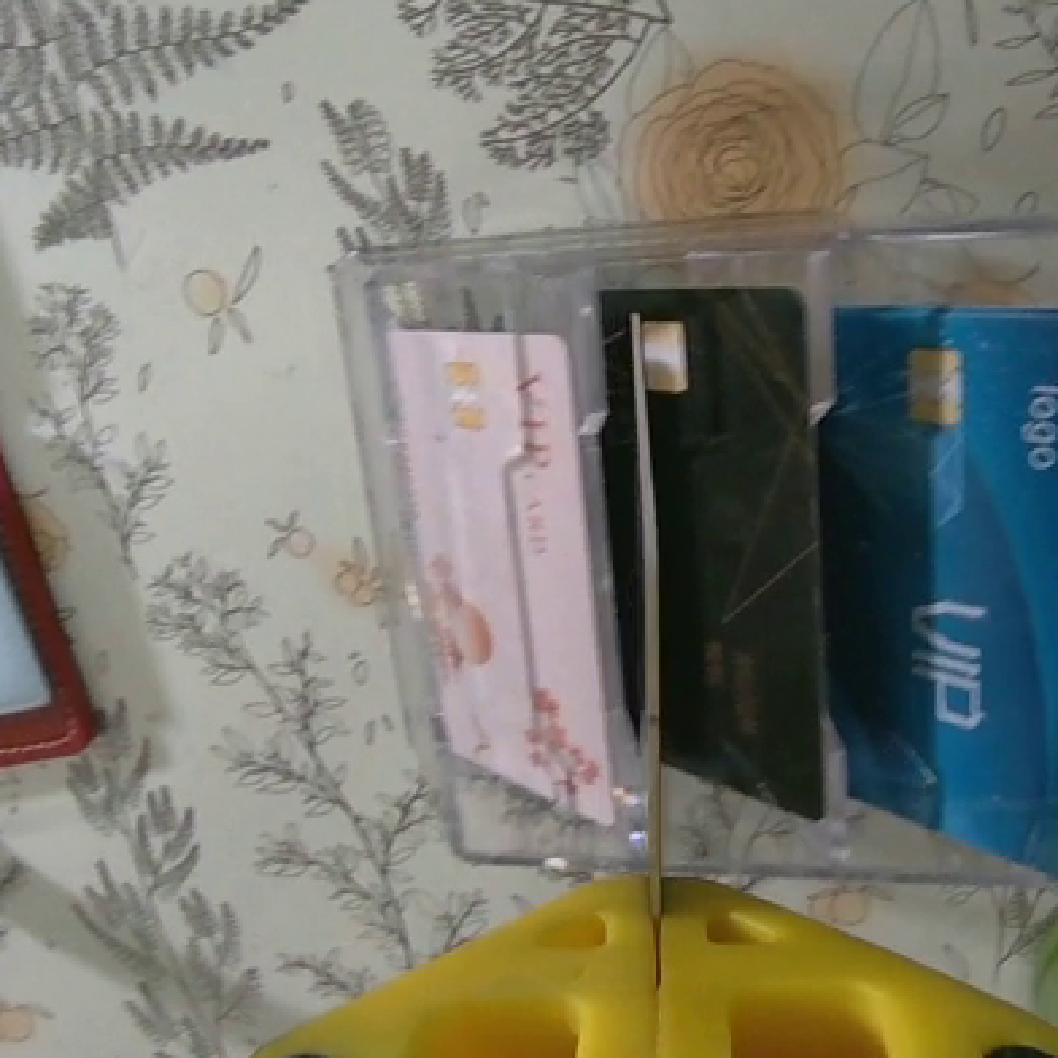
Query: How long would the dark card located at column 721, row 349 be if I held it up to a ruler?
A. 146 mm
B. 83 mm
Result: B. 83 mm
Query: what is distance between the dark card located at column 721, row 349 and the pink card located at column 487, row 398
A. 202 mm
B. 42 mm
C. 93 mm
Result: B. 42 mm
